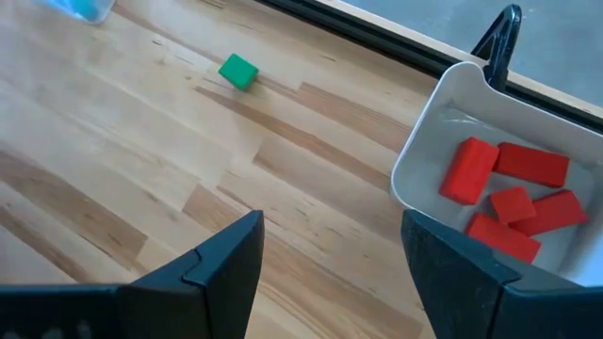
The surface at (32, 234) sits thirty-eight centimetres from the camera.
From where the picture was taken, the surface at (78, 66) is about forty-one centimetres away.
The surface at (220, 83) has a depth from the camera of thirty-eight centimetres.
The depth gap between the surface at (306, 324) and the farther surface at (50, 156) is seven centimetres.
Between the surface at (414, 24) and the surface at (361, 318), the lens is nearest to the surface at (361, 318).
